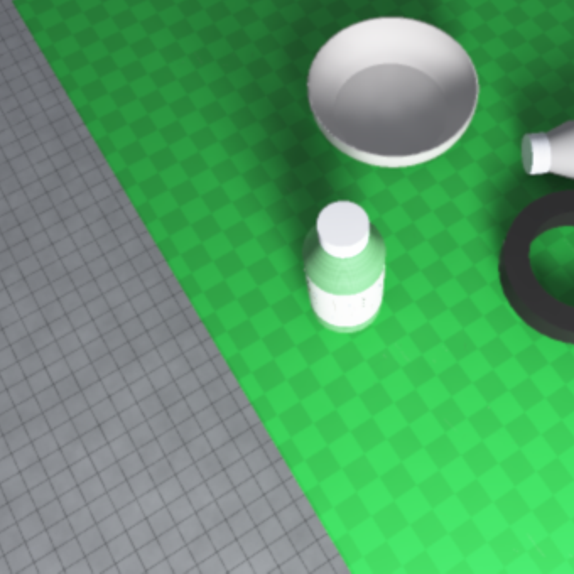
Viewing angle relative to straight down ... 23°
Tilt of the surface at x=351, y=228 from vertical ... 90°
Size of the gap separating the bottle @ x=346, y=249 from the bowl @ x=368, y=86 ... 7.4 centimetres
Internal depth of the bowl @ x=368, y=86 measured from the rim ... 3.3 centimetres
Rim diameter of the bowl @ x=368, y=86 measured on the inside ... 12.9 centimetres
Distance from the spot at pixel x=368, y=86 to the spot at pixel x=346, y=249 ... 23.0 centimetres
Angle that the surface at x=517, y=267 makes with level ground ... 1°
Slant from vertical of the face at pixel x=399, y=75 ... 90°
